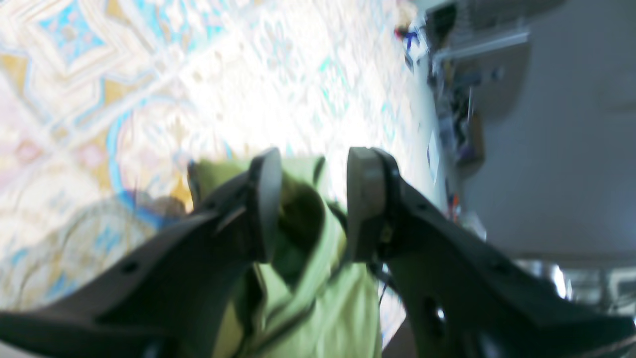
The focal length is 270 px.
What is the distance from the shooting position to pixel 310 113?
0.336 metres

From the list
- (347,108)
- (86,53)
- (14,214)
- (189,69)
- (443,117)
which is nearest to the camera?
(14,214)

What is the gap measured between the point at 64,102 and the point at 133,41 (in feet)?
0.194

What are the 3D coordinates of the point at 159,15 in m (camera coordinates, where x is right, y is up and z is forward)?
(-0.113, 0.115, 0.185)

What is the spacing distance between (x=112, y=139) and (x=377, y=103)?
479 mm

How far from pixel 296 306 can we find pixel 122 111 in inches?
6.59

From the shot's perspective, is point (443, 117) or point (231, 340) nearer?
point (231, 340)

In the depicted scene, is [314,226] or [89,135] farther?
[314,226]

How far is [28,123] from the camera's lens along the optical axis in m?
0.126

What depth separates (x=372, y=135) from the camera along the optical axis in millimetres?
512

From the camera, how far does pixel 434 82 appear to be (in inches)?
44.68

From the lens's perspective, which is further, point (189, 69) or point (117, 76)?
point (189, 69)

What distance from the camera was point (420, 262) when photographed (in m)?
0.080

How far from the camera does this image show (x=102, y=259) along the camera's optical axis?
0.470 ft

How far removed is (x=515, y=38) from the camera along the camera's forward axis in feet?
3.989

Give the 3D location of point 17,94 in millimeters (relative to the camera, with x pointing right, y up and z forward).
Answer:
(-143, 41, 123)

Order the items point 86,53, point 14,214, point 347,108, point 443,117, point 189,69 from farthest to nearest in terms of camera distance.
1. point 443,117
2. point 347,108
3. point 189,69
4. point 86,53
5. point 14,214

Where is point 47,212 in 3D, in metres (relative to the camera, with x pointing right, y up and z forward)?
(-0.132, -0.015, 0.128)

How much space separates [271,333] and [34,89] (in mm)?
189

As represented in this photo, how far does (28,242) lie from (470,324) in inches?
7.02

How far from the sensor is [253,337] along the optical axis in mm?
181

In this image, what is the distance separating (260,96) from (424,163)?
28.80 inches

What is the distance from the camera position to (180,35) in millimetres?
197
